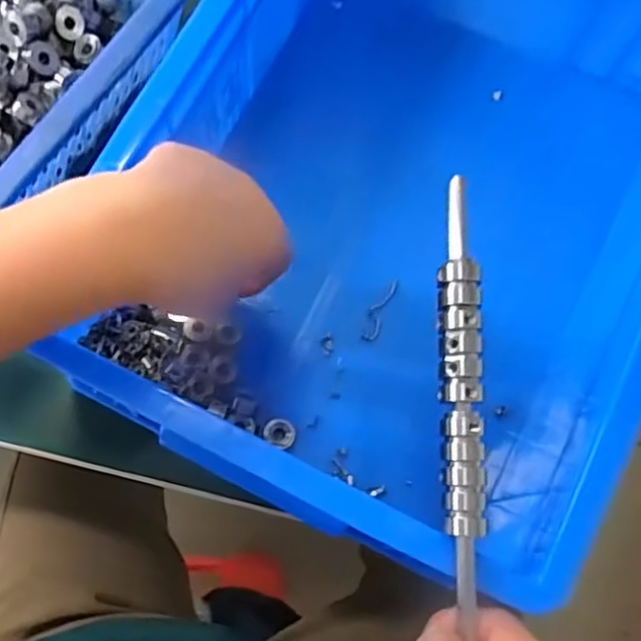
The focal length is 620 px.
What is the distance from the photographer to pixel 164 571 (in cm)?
52.5

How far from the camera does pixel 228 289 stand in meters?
0.282

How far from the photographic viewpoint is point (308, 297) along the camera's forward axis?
0.433 m

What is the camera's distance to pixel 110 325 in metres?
0.381

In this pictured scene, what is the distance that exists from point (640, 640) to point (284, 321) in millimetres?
1151

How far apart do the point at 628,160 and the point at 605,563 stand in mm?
1117

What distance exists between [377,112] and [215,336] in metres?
0.226

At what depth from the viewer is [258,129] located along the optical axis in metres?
0.479

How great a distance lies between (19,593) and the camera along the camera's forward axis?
18.46 inches

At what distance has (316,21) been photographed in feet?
1.716

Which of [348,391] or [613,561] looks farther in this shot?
[613,561]

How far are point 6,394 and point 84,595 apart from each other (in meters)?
0.194

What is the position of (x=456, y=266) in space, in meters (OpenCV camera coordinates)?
(0.058, -0.021, 0.307)

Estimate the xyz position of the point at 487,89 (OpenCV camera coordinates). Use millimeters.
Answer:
(115, -164, 520)

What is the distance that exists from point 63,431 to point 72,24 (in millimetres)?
279

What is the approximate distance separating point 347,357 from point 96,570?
281 millimetres

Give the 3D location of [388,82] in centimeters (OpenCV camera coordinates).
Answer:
(4.5, -17.6, 52.5)

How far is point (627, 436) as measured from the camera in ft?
1.021

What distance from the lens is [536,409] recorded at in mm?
414
